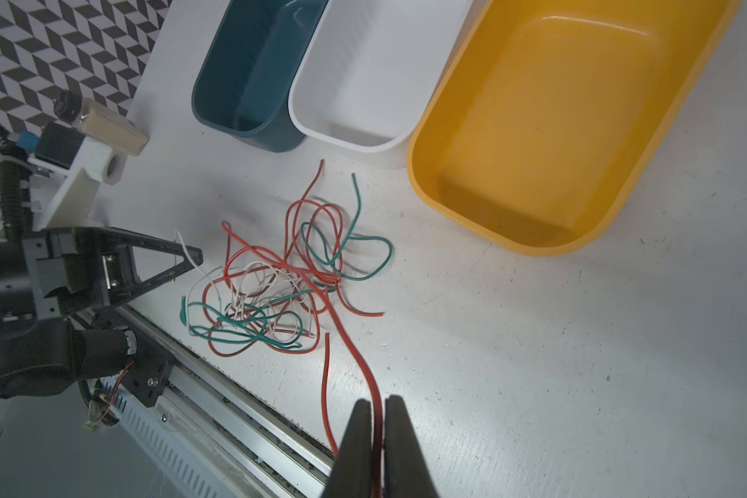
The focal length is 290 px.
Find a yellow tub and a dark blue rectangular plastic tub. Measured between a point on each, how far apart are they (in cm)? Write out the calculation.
Yellow tub: at (568, 82), depth ~ 28.1 cm
Dark blue rectangular plastic tub: at (273, 12), depth ~ 45.0 cm
Difference in the image plane ~ 39.1 cm
Depth difference = 45.0 - 28.1 = 16.9 cm
Distance = sqrt(difference in the image plane**2 + depth difference**2) = sqrt(39.1**2 + 16.9**2) = 42.6 cm
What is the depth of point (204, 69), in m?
0.400
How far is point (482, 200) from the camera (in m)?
0.292
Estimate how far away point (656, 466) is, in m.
0.201
